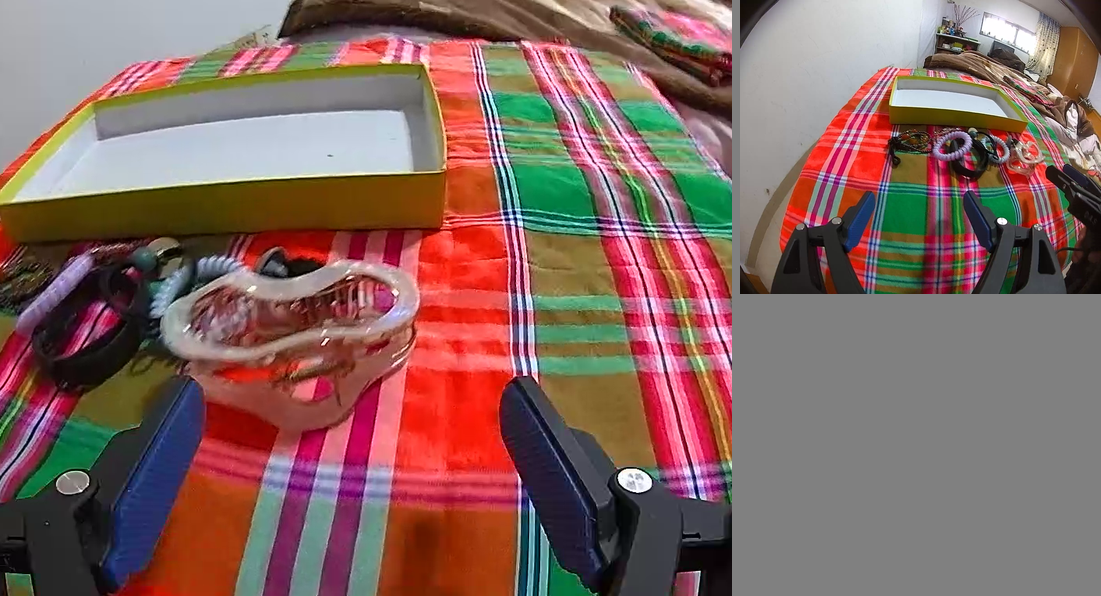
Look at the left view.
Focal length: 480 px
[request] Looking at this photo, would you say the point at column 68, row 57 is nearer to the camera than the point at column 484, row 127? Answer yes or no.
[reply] No
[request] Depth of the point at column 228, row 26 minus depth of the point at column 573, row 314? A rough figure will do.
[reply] The point at column 228, row 26 is farther from the camera than the point at column 573, row 314 by 94 cm.
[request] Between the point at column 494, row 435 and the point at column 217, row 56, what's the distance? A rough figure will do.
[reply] The straight-line distance between the point at column 494, row 435 and the point at column 217, row 56 is 46 cm.
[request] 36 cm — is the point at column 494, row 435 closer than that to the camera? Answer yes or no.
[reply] Yes
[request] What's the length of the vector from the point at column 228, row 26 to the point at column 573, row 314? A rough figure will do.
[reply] The actual distance between the point at column 228, row 26 and the point at column 573, row 314 is close to 129 cm.
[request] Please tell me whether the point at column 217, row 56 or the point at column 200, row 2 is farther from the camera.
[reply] Of the point at column 217, row 56 and the point at column 200, row 2, the one farther from the camera is the point at column 200, row 2.
